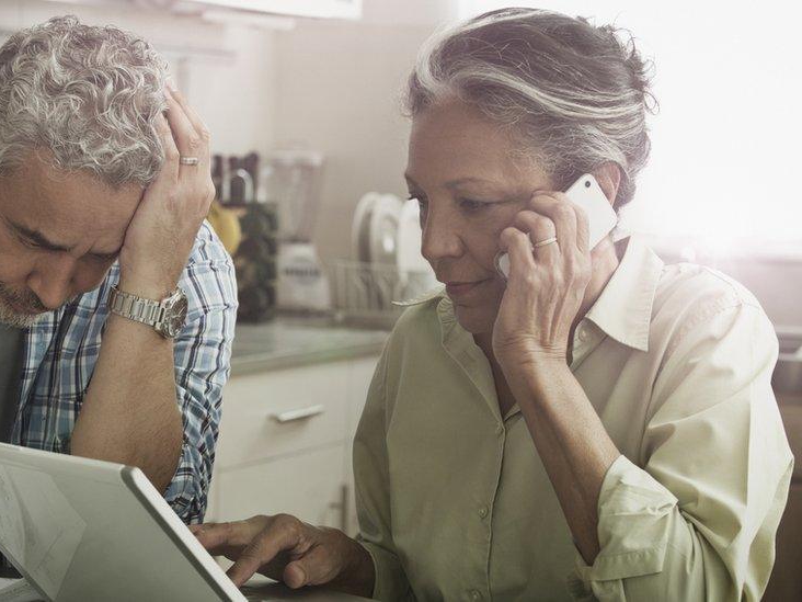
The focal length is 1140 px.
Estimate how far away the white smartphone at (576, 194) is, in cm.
122.9
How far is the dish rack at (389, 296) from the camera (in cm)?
311.7
